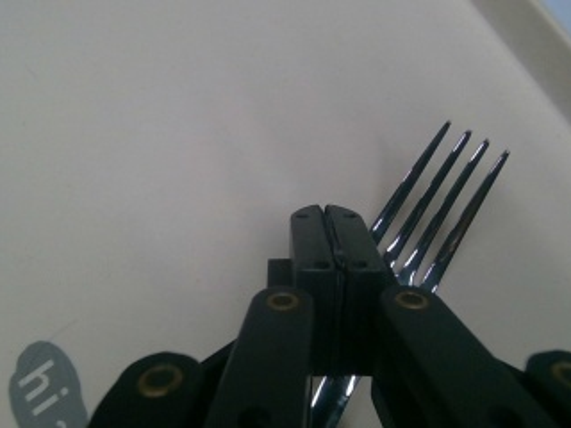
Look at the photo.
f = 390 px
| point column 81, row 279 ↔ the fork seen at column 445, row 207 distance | 11.1 centimetres |
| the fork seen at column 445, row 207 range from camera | 11.7 centimetres |
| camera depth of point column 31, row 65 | 13.6 centimetres |
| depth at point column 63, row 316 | 11.2 centimetres |
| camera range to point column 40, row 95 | 13.2 centimetres |
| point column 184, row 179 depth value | 12.3 centimetres |
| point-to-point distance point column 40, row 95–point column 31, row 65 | 1.3 centimetres |
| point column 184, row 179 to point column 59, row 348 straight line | 6.0 centimetres |
